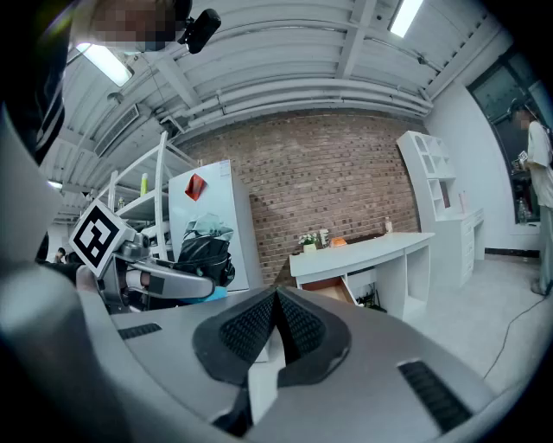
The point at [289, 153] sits five feet from the camera.
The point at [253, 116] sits five feet from the camera.
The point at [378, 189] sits four feet from the camera.
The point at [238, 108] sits four feet from the camera.
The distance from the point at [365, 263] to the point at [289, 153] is four feet.
